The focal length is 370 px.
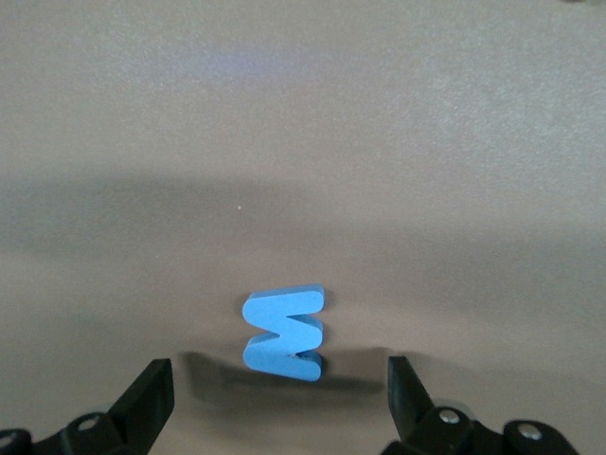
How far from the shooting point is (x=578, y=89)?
12.8 centimetres

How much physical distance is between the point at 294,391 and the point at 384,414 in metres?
0.040

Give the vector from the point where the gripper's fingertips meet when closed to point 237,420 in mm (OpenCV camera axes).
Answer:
(-19, 24, -5)

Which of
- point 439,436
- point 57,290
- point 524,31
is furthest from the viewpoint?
point 57,290

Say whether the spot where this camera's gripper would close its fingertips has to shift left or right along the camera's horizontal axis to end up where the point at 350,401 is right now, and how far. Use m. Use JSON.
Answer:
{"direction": "right", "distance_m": 0.030}

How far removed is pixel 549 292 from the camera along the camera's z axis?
14.2cm

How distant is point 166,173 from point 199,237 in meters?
0.027

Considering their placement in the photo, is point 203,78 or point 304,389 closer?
point 203,78

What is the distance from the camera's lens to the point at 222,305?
5.89 inches

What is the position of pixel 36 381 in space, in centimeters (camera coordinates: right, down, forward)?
(-11.9, 6.7, 16.1)

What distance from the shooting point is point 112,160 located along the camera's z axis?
0.141m

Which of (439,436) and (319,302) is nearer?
(439,436)

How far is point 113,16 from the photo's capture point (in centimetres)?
13.1

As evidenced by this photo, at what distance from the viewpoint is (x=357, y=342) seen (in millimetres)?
149

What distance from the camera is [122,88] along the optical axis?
13.6 centimetres

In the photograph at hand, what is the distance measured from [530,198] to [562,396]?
0.275ft

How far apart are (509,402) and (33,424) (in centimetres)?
20.9

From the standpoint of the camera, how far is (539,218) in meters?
0.137

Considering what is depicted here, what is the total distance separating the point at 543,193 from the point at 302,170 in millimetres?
90

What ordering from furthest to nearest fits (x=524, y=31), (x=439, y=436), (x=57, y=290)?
(x=57, y=290) > (x=524, y=31) > (x=439, y=436)

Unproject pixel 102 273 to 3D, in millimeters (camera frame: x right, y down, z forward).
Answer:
(-83, 18, 150)

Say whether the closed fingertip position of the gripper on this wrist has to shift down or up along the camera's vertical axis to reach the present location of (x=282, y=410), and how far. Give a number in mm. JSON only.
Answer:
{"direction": "down", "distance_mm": 18}

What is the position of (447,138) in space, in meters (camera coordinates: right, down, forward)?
(0.052, -0.033, 0.133)

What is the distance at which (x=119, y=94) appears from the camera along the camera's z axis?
13.6 cm

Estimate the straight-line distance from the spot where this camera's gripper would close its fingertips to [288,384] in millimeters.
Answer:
12

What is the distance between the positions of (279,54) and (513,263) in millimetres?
118

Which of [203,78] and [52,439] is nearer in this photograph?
[52,439]
